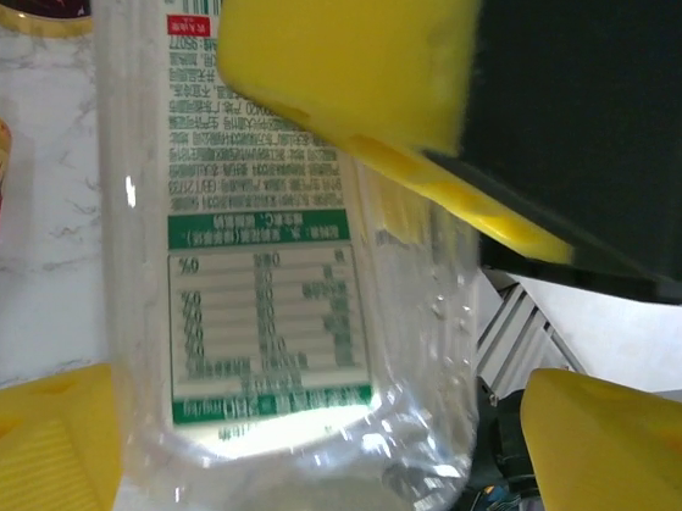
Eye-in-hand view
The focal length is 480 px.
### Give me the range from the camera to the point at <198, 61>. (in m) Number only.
0.07

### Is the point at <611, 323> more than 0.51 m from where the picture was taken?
yes

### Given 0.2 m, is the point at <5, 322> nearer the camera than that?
no

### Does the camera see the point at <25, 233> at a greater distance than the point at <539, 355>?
no

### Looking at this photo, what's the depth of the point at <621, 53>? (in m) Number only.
0.06

